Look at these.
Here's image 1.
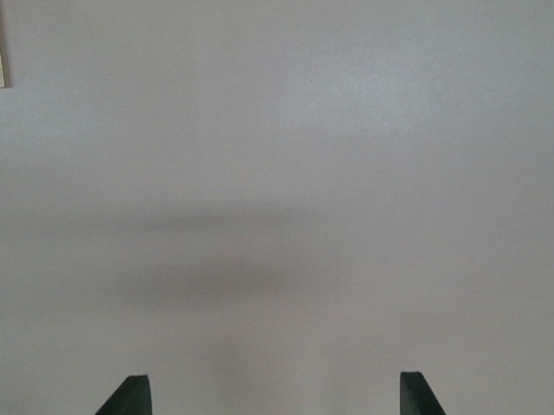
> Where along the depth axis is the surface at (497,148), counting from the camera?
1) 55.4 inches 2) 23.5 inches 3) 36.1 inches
2
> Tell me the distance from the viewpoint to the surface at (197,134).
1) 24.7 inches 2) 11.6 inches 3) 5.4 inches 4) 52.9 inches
1
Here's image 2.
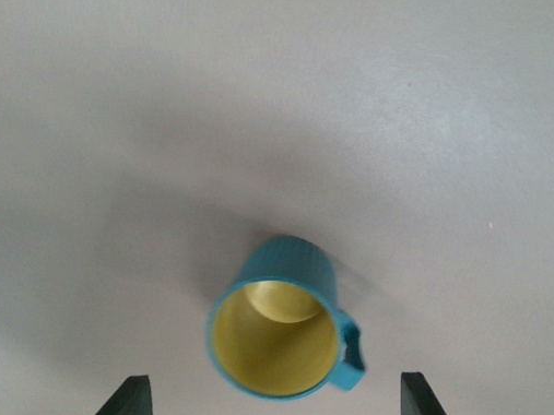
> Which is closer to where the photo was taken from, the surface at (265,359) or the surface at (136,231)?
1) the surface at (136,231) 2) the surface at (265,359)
2
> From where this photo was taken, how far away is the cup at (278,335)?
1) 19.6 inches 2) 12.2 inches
2
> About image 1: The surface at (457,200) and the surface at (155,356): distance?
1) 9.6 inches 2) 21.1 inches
2
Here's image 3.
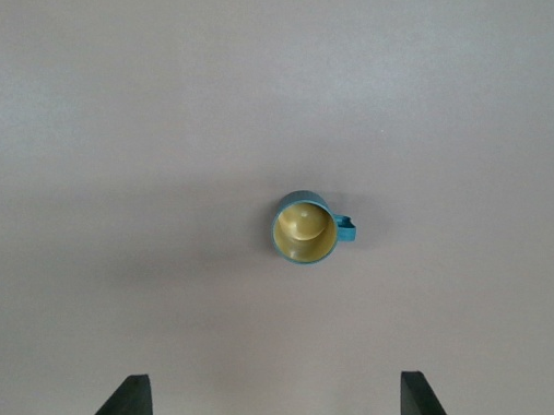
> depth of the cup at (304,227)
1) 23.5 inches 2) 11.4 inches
1
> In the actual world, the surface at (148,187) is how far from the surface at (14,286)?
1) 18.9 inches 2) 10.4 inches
2
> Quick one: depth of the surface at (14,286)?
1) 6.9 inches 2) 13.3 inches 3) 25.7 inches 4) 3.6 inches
3
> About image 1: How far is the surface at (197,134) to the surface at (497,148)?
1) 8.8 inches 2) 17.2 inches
2
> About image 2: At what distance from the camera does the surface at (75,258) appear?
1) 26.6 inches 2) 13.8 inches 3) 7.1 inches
2
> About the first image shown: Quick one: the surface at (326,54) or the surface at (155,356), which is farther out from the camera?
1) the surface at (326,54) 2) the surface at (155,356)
2
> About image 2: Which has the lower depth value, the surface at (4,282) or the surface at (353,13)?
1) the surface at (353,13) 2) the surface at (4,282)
1
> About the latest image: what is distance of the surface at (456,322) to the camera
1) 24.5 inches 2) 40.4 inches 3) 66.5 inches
1
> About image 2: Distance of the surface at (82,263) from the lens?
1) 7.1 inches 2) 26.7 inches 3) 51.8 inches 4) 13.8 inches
4
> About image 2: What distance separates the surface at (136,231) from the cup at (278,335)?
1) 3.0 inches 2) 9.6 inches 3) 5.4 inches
3
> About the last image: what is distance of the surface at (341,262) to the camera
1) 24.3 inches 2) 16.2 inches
1
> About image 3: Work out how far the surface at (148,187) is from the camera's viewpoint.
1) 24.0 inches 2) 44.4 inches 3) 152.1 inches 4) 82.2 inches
1
